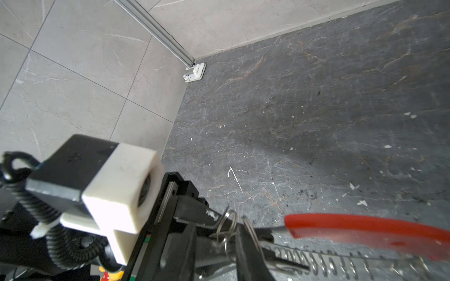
### Looking at this frame, how far are the fingertips from the red curved grip?
1: 395 mm
2: 239 mm
3: 88 mm
4: 145 mm
3

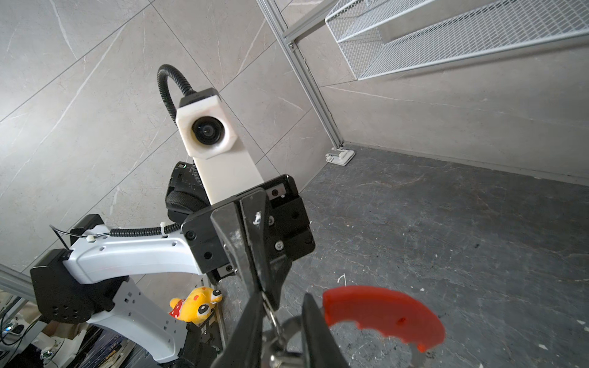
### Looking at this frame, how far are the fingertips from the red curved grip?
1: 15 mm
2: 26 mm
3: 74 mm
4: 44 mm
4

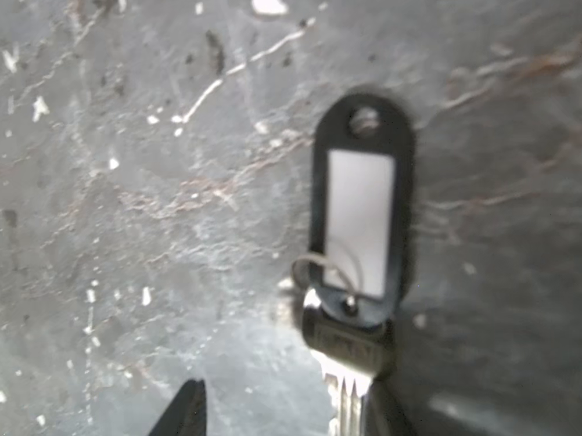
### Looking at this frame, how far are the fingertips from the key fob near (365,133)?
1: 32 mm
2: 62 mm
2

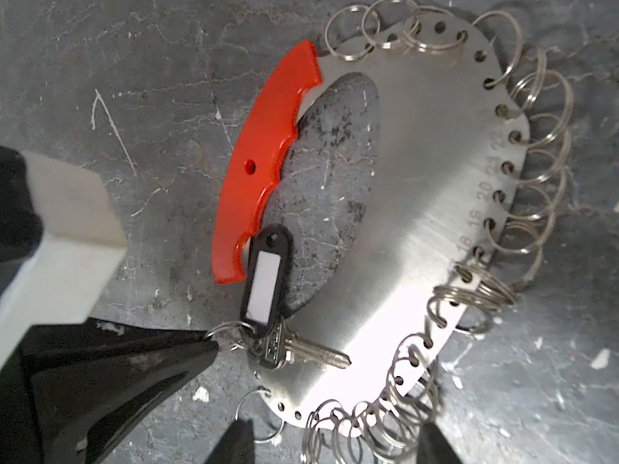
### Looking at this frame, how far are the fingertips from the red curved grip?
1: 92 mm
2: 64 mm
3: 132 mm
3

